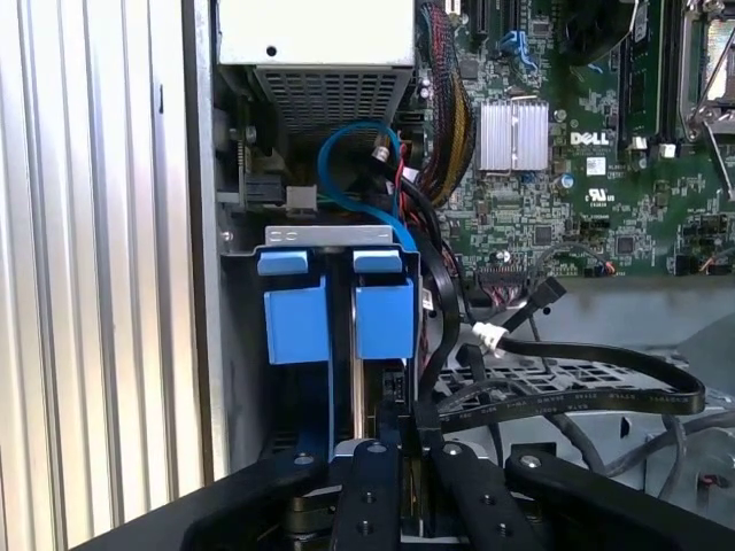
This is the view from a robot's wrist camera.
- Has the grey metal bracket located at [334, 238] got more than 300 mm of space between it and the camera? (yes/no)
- No.
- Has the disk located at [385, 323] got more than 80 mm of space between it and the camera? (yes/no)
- Yes.
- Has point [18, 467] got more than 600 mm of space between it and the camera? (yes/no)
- No.
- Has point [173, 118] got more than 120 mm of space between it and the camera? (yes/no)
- Yes.
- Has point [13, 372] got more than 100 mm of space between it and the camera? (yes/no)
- Yes.
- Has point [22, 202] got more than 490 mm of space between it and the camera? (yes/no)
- No.
